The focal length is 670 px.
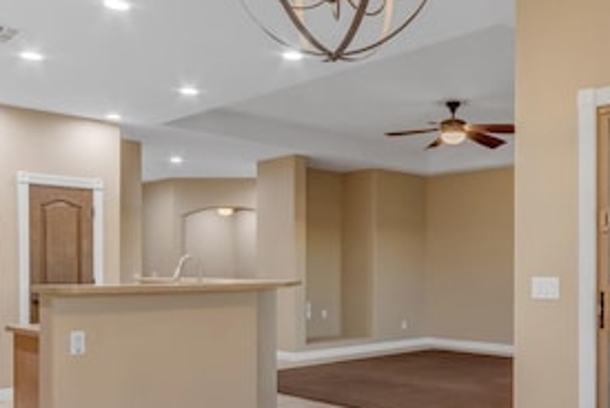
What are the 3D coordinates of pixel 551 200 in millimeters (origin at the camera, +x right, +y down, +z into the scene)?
(1318, -17, 3414)

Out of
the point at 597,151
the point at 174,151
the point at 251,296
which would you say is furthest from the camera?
the point at 174,151

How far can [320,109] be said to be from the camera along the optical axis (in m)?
7.27

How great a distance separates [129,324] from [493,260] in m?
6.79

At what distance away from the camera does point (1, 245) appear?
21.8 feet

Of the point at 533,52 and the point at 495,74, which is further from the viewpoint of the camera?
the point at 495,74

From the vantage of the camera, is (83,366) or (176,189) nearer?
(83,366)

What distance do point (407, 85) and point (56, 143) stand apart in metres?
3.51

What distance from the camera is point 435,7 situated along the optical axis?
403 cm

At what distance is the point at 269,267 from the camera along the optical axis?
9511 millimetres

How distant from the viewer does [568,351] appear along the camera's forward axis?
3.26m

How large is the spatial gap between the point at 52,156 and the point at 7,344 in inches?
73.0

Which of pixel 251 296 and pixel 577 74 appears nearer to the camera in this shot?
pixel 577 74

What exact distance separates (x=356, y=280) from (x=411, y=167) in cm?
189

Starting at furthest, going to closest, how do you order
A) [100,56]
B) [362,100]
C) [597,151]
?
[362,100] → [100,56] → [597,151]

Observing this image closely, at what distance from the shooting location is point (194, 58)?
17.3 feet

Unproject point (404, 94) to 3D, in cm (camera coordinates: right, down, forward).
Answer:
(99, -104, 644)

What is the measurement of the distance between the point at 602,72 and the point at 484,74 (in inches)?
98.2

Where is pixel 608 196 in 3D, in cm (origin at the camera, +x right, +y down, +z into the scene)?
(155, -4, 321)

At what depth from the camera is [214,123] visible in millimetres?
7742

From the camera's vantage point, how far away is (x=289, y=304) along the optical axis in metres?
8.98

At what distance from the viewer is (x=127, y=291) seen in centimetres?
360

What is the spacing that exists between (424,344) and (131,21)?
7.02m
